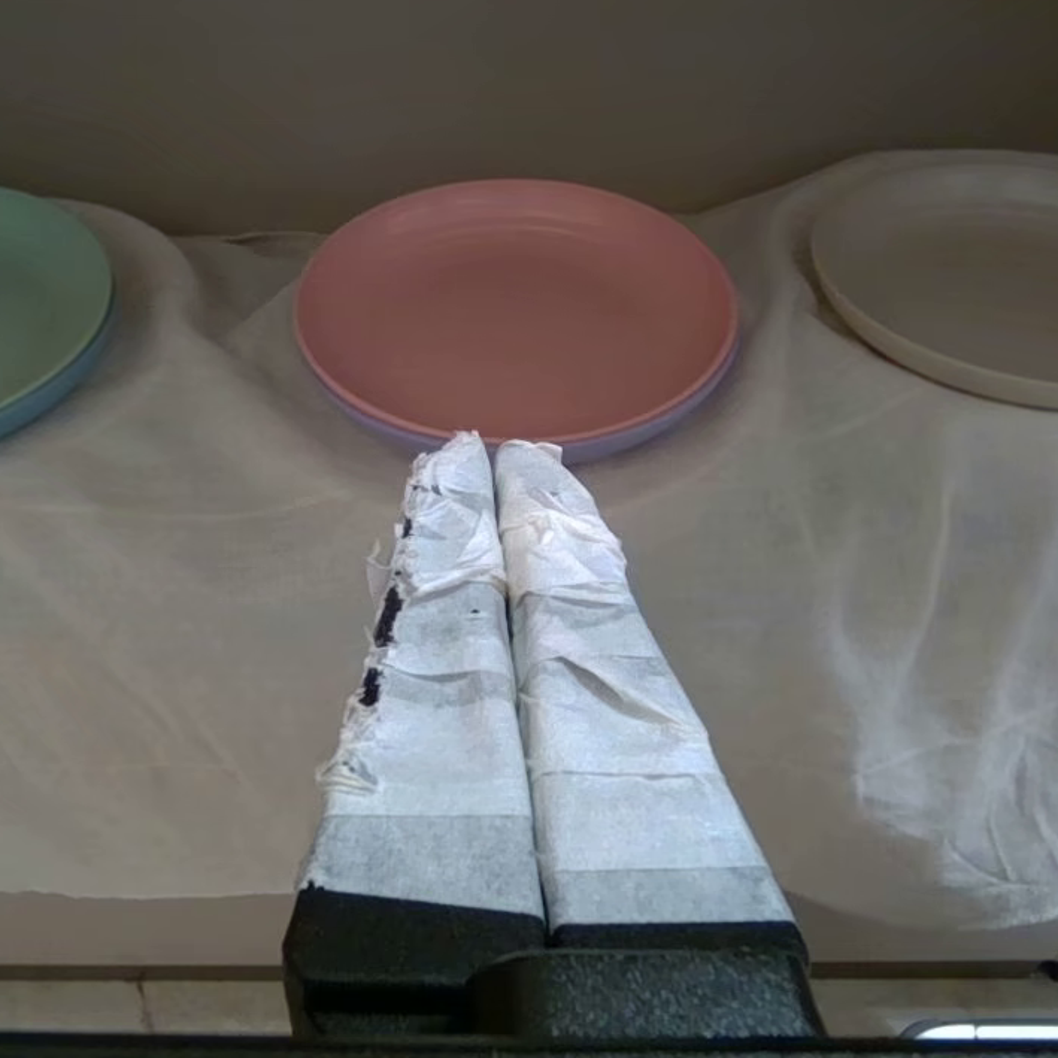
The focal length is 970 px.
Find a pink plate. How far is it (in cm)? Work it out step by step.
Position in the image: (511, 302)
Opposite edges: (299, 289), (734, 336)
Span in pixels = √((734 - 299)² + (336 - 289)²) = 438 px
Physical span ≈ 19.9 cm
Depth = focal length × physical span / span in pixels = 970 × 19.9 / 438 = 44.1 cm
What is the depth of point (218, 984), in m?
0.730
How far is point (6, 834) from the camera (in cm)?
52.9
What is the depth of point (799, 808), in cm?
44.5
